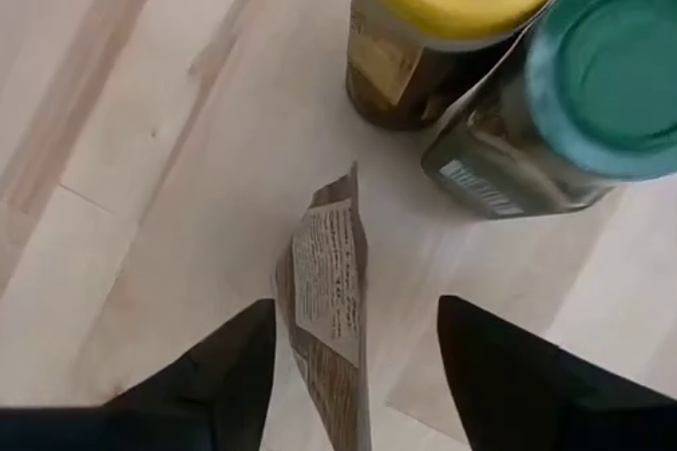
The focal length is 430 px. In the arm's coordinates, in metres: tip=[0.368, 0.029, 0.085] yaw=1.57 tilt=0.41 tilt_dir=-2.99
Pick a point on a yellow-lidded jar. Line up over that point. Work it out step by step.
Yellow-lidded jar: at (427, 44)
Spot straight below the gripper: (353, 317)
Error right in the image ≈ 0.017 m
Error up in the image ≈ 0.065 m
Image right, in the arm's axes = (cos(yaw), sin(yaw)) = (cos(1.57), sin(1.57)) = (0.001, 1.000)
Image up, in the arm's axes = (-sin(yaw), cos(yaw)) = (-1.000, 0.001)
Move = error right × image right + error up × image up = 0.017 × (0.001, 1.000) + 0.065 × (-1.000, 0.001) = (-0.065, 0.017) m
Target = tip + move = (0.368, 0.029) + (-0.065, 0.017) = (0.303, 0.046) m
Length of the move = √((-0.065)² + 0.017²) = 0.067 m
Lined up to begin with (within 0.02 m)? 0.067 ≥ 0.02, so no
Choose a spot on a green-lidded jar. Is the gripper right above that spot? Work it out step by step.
Green-lidded jar: at (600, 111)
Spot straight below the gripper: (353, 317)
Error right in the image ≈ 0.050 m
Error up in the image ≈ 0.044 m
Image right, in the arm's axes = (cos(yaw), sin(yaw)) = (cos(1.57), sin(1.57)) = (0.001, 1.000)
Image up, in the arm's axes = (-sin(yaw), cos(yaw)) = (-1.000, 0.001)
Move = error right × image right + error up × image up = 0.050 × (0.001, 1.000) + 0.044 × (-1.000, 0.001) = (-0.044, 0.050) m
Target = tip + move = (0.368, 0.029) + (-0.044, 0.050) = (0.324, 0.079) m
Length of the move = √((-0.044)² + 0.050²) = 0.067 m
Lined up (within 0.02 m)? 0.067 ≥ 0.02, so no
